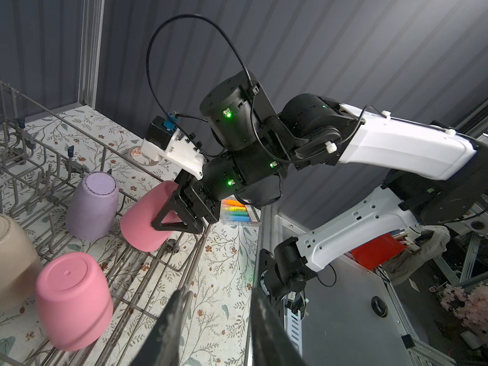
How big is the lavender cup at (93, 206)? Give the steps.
Physical size ≈ 11.6 cm
Edge pixels: (85, 239), (102, 171)
Size in pixels = √((102 - 85)² + (239 - 171)²) = 70 px
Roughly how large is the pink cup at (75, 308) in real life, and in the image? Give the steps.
Physical size ≈ 11.6 cm
Edge pixels: (60, 256), (86, 345)
Size in pixels = √((86 - 60)² + (345 - 256)²) = 93 px
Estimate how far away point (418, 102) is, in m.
0.516
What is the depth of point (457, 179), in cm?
29.0
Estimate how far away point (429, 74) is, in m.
0.485
